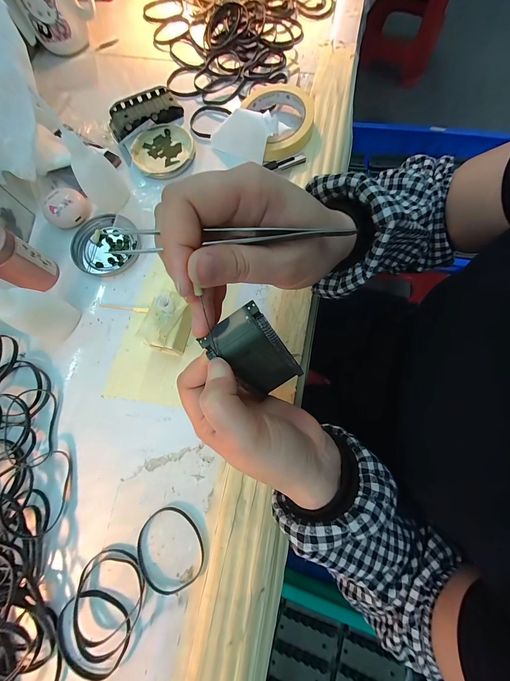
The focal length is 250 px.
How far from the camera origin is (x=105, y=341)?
27.1cm

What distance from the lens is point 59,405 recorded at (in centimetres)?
25.7

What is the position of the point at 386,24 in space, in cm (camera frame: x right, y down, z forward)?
(76.2, -183.6, 142.7)

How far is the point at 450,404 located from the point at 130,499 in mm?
456

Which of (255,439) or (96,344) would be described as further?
(96,344)

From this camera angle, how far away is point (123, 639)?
20.0 cm

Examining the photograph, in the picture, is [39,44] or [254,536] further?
[39,44]

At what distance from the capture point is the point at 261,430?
0.14m

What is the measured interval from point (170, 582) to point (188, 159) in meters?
0.45

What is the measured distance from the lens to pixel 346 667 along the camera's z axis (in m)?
0.37

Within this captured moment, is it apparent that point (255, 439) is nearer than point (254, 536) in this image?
Yes

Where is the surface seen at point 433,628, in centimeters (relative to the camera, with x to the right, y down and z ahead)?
(13.5, 21.6, 18.5)

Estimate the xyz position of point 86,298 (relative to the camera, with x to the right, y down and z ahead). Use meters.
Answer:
(-0.194, -0.048, 0.283)

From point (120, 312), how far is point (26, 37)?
0.47 m

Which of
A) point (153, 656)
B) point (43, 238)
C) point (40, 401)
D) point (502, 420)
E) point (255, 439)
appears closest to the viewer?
point (255, 439)

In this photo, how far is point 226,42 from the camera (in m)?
0.34

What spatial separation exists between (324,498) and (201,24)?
66.0cm

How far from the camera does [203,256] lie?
11.2 centimetres

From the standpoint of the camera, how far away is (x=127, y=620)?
208 millimetres

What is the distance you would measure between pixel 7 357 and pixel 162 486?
0.722 feet

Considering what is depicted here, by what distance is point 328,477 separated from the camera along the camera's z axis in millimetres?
166

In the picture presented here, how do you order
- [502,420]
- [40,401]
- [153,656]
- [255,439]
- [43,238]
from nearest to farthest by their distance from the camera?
[255,439] < [153,656] < [40,401] < [43,238] < [502,420]

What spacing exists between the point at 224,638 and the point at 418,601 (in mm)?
159
